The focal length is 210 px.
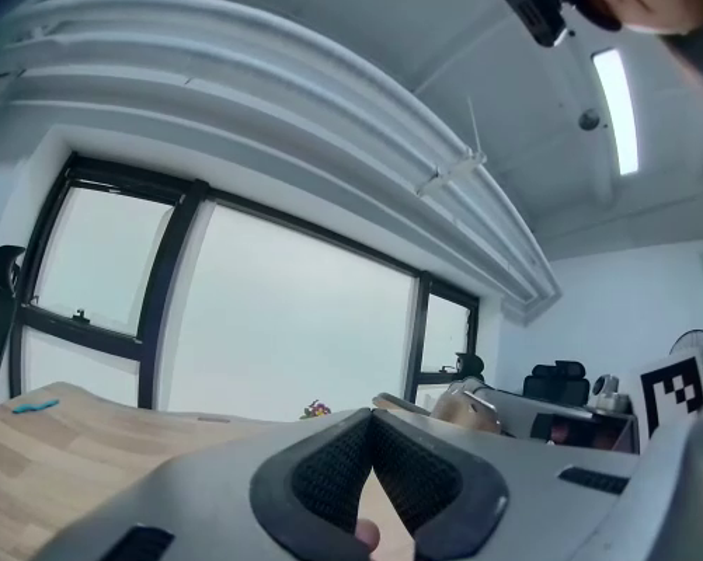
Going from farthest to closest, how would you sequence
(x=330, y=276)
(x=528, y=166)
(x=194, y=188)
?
1. (x=528, y=166)
2. (x=330, y=276)
3. (x=194, y=188)

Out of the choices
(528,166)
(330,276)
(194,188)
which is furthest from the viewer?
(528,166)

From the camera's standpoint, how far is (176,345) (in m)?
0.88

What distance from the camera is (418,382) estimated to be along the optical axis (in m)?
1.47

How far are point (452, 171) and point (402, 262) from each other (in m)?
0.80

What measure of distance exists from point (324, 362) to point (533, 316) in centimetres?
274.1

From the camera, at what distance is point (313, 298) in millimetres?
1279

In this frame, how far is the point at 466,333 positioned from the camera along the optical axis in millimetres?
1965

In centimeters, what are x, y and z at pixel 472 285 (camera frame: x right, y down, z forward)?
(109.2, 2.4, 175.4)

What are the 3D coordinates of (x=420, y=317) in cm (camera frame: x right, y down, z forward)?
(53.9, 28.6, 158.3)

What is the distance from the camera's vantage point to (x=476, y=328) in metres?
1.96

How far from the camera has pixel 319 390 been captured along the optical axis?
1186mm

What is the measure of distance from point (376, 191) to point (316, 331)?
0.91 meters

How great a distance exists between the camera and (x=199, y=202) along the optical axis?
3.186 feet

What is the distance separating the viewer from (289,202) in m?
1.11

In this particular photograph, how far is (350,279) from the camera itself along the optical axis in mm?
1423

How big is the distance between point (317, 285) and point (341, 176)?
0.65 metres

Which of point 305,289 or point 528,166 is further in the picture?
point 528,166

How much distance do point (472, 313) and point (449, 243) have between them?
0.95m

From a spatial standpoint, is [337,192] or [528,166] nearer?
[337,192]

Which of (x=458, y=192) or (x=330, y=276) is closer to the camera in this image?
(x=458, y=192)

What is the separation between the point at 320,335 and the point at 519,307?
8.128ft

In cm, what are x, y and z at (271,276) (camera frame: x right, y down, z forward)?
(-45.7, -2.6, 118.2)
